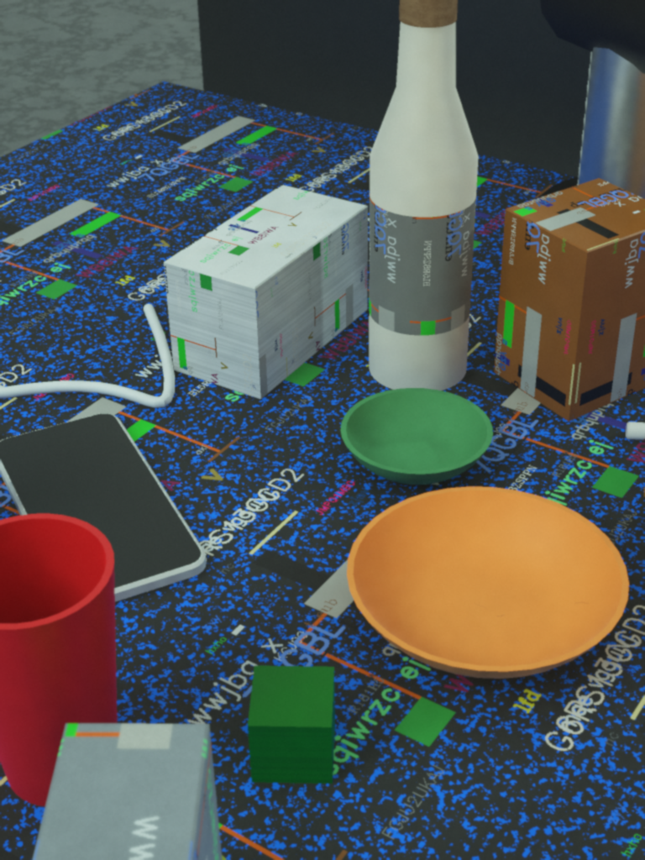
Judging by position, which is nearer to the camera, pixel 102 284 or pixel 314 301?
pixel 314 301

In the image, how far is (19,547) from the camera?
1.692 feet

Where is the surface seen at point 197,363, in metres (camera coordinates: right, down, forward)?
(-0.075, -0.040, 0.787)

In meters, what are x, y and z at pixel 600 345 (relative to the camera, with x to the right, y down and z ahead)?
(0.156, -0.047, 0.732)

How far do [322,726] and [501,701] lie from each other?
0.315 feet

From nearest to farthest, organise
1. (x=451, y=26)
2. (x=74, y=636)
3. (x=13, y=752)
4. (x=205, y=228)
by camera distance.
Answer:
(x=74, y=636)
(x=13, y=752)
(x=451, y=26)
(x=205, y=228)

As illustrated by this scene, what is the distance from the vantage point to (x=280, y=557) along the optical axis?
2.148ft

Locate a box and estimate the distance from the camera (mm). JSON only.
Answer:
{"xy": [267, 289], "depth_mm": 743}

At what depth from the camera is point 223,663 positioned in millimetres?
594

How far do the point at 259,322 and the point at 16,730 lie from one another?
1.037 ft

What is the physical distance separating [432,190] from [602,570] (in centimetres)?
22.8

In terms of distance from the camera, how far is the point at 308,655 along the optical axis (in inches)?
23.51

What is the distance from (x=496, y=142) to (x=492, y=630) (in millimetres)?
646

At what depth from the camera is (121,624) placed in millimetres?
616

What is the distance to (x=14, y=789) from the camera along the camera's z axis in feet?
1.743

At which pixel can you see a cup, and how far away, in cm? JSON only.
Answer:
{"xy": [55, 648], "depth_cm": 47.1}

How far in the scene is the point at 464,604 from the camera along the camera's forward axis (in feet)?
2.027

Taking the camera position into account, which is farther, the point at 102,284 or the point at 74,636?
the point at 102,284

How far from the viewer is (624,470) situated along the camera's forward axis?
710mm
